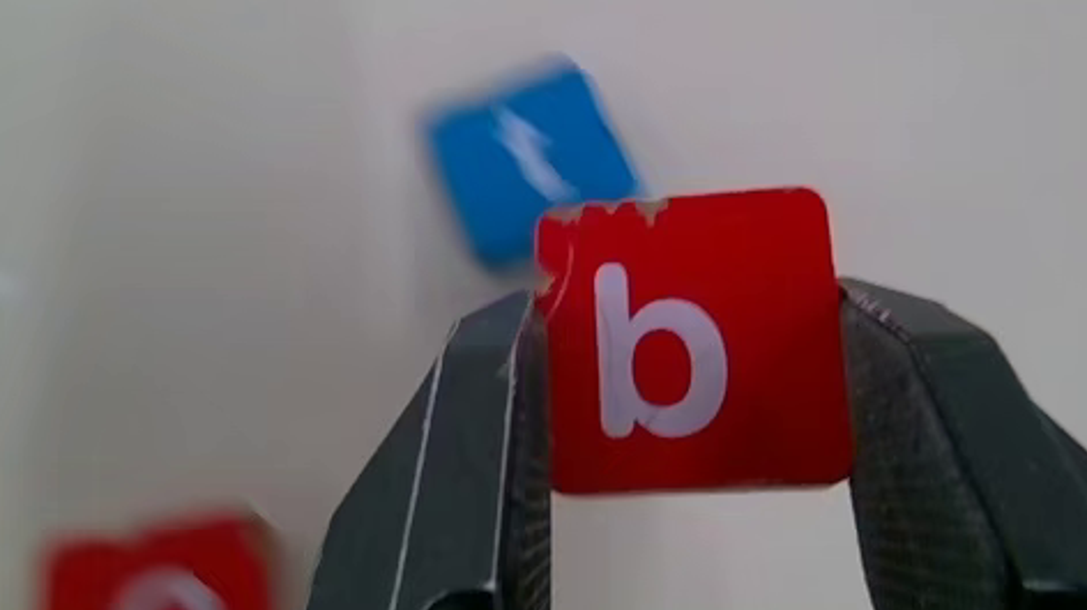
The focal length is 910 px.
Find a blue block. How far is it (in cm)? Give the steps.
Pixel: (528, 150)
Endpoints: (452, 198), (608, 129)
Apparent size = √((608 − 452)² + (198 − 129)²) = 171 px
True size ≈ 3.0 cm
Depth = focal length × true size ÷ apparent size = 910 × 3.0 ÷ 171 = 16.0 cm
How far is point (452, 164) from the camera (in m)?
0.155
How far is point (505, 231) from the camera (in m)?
0.150
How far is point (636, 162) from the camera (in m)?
0.158
